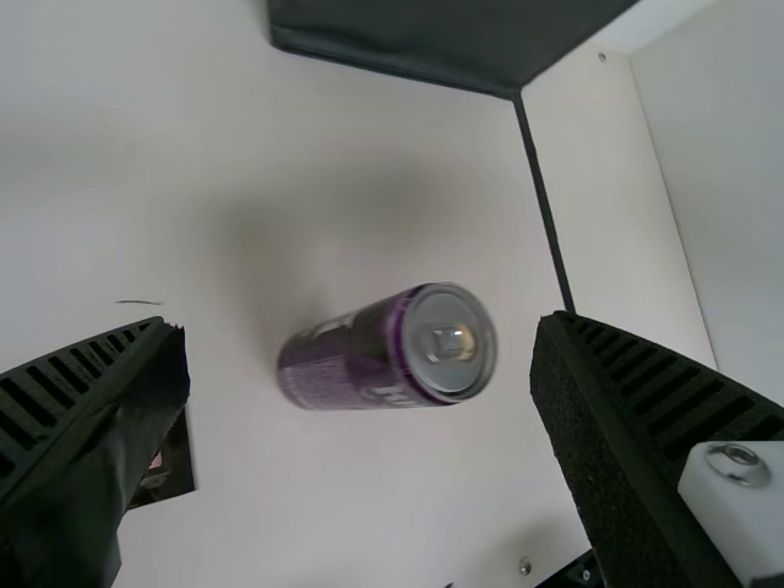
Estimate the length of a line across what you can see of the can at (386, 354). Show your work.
Actual size ≈ 5.3 cm
Endpoints: (384, 298), (389, 407)
Size in the image = √((389 - 384)² + (407 - 298)²) = 109 px
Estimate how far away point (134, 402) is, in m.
0.090
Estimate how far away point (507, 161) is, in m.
0.516
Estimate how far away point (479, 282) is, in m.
0.453
